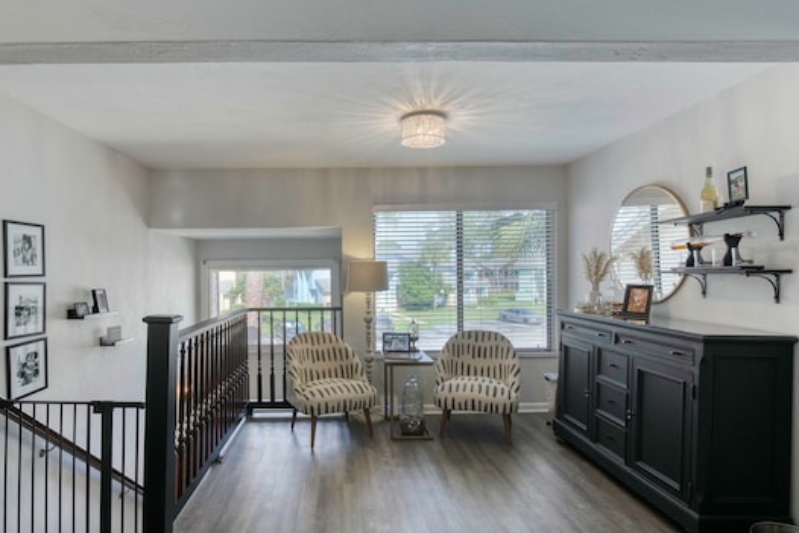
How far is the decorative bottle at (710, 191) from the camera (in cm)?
253.3
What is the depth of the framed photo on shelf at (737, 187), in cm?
243.6
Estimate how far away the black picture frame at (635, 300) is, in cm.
293.9
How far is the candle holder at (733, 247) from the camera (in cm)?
238.1
